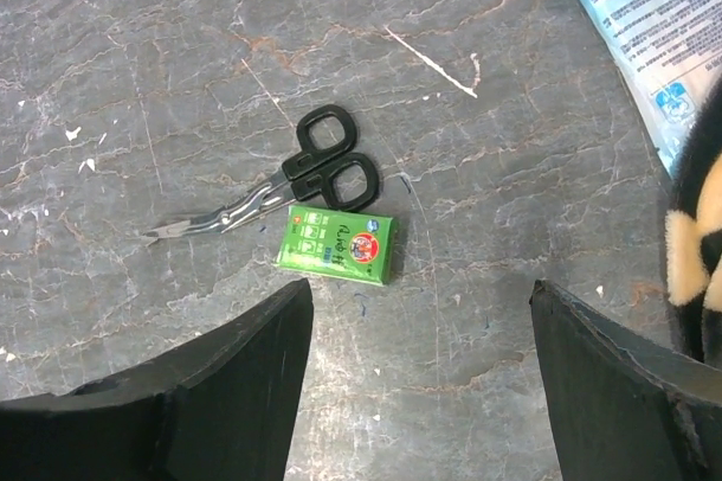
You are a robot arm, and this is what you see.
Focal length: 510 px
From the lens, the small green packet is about 0.26 meters away.
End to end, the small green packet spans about 0.06 meters.
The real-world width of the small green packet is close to 0.03 meters.
